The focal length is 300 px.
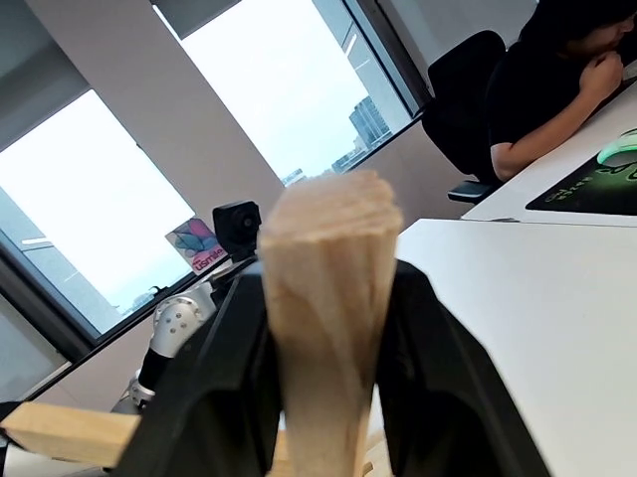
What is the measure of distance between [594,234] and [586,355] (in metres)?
0.225

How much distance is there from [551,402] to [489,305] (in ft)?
0.560

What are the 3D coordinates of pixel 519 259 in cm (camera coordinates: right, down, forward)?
(30.3, 1.3, 47.3)

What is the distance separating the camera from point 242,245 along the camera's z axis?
0.906ft

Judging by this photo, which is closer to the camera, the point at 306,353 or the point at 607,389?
the point at 306,353

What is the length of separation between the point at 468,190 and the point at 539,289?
786 mm

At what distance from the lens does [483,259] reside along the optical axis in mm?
532

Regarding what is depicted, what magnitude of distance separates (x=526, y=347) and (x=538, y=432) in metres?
0.101

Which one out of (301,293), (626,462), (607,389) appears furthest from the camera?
(607,389)

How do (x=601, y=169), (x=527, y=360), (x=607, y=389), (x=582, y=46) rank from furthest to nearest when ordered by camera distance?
(x=582, y=46), (x=601, y=169), (x=527, y=360), (x=607, y=389)

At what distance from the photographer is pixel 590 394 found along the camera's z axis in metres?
0.256

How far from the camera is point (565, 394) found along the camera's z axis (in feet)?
0.882

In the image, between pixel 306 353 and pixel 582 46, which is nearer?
pixel 306 353

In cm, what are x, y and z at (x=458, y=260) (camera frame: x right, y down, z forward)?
(25.6, 1.8, 58.0)

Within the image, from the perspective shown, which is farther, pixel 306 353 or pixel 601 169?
pixel 601 169

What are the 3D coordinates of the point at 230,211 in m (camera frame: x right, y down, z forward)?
(-0.083, -0.036, 0.265)

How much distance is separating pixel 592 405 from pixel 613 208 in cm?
34.2

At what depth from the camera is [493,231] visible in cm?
59.6

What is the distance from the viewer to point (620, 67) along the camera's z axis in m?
0.699

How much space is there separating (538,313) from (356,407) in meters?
0.384

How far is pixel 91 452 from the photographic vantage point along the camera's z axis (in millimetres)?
154

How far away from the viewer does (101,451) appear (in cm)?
15.4

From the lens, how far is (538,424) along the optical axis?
0.261 metres
